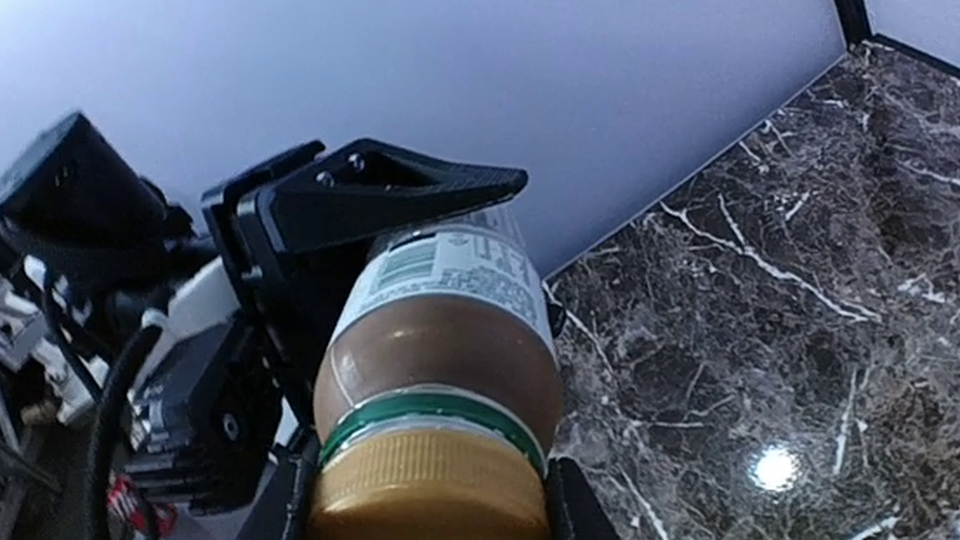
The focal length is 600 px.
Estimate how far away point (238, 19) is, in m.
0.529
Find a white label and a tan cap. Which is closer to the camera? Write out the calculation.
White label: at (471, 263), depth ~ 13.7 cm
Tan cap: at (420, 513), depth ~ 7.7 cm
Compare the depths: 7.7 < 13.7
Closer: tan cap
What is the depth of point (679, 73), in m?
0.624
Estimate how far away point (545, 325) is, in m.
0.128
